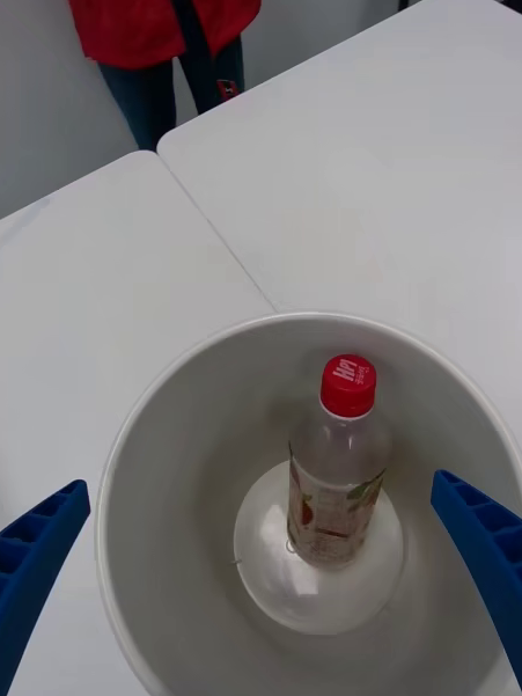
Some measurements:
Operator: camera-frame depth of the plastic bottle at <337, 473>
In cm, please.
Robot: Depth: 25.5 cm.
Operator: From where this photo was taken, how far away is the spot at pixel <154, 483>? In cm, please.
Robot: Roughly 27.3 cm.
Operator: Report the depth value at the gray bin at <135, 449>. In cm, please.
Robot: The camera is 25.0 cm from the gray bin at <135, 449>.
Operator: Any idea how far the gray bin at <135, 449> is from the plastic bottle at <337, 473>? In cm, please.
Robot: About 11.3 cm apart.
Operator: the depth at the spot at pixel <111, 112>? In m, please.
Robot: 1.325 m, roughly.
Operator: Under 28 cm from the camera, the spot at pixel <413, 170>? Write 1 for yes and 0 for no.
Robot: 0
